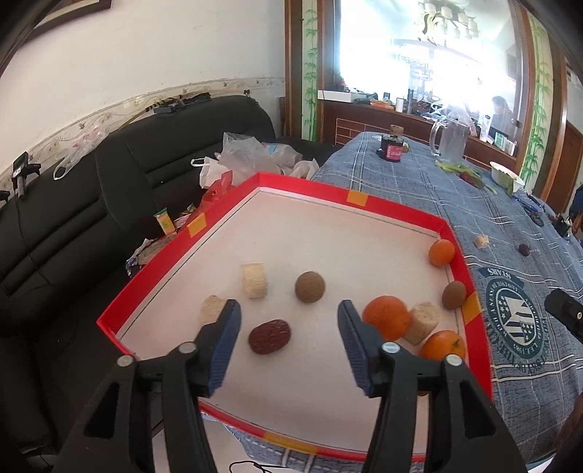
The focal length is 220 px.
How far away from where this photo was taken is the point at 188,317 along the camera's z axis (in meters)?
0.146

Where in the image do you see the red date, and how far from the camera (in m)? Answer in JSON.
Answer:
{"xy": [270, 337], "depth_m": 0.126}

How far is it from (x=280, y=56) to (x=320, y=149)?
96.9cm

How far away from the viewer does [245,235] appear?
221mm

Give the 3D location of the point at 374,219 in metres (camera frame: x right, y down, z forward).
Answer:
(0.104, -0.033, 0.262)

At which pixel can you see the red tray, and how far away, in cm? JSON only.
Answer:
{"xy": [386, 206], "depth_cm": 25.9}

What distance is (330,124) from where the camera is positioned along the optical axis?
1219mm

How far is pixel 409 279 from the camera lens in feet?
0.626

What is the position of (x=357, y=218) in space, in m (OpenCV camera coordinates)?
(0.083, -0.035, 0.263)

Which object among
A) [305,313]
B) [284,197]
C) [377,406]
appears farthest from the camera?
[284,197]

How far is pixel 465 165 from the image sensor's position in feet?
1.733

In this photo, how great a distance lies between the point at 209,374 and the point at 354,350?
2.22 inches

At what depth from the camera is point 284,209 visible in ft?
0.863

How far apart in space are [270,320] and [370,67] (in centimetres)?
155.6

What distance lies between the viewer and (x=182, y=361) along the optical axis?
65mm

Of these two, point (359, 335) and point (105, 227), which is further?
point (105, 227)

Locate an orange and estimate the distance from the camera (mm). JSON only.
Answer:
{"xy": [387, 316], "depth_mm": 127}

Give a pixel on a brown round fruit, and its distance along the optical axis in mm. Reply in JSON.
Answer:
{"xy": [310, 286], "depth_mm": 157}

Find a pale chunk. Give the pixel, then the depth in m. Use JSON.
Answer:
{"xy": [255, 281], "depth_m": 0.157}

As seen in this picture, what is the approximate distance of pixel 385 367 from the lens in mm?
67

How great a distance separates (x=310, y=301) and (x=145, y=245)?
78.5cm

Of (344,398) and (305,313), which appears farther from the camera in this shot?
(305,313)
